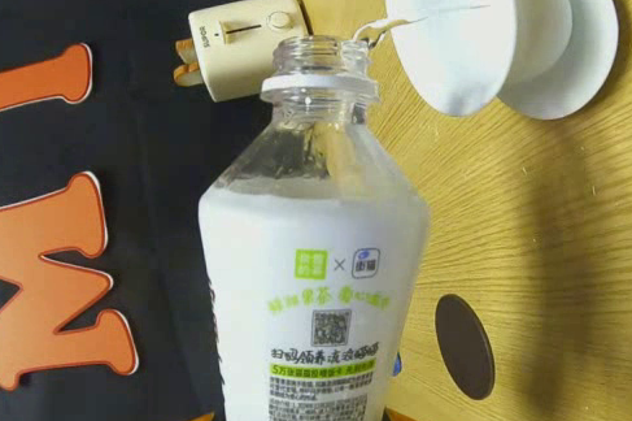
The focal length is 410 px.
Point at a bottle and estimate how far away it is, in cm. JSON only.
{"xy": [313, 207], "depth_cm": 7.9}
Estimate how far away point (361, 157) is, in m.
0.090
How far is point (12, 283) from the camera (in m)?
0.607
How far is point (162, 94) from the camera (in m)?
0.667
